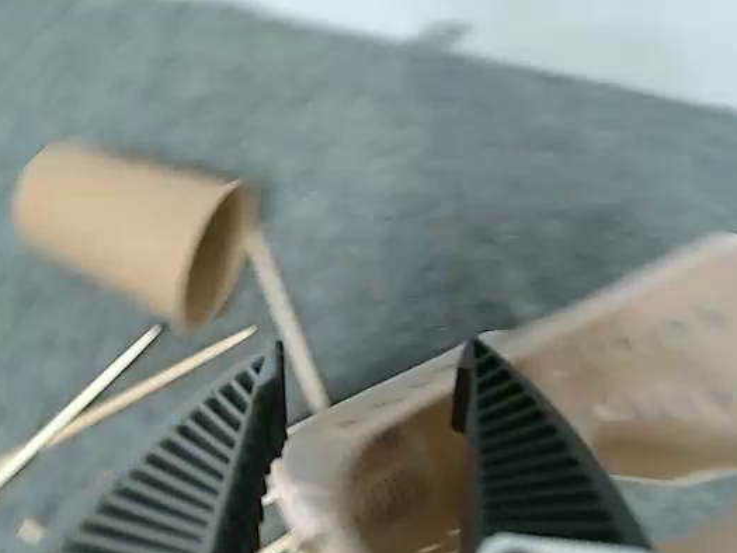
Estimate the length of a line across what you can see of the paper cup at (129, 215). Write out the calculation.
Physical size ≈ 6.1 cm
Edge pixels: (113, 286), (142, 158)
Size in the image = √((142 − 113)² + (286 − 158)²) = 131 px
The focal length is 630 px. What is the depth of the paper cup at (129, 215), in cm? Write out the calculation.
Depth = focal length × physical size ÷ size in the image = 630 × 6.1 ÷ 131 = 29.3 cm
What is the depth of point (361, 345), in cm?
32.0
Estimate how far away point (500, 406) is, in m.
0.109
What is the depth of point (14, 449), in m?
0.289
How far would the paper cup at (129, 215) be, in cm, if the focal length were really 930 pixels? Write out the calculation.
Depth = focal length × physical size ÷ size in the image = 930 × 6.1 ÷ 131 = 43.3 cm
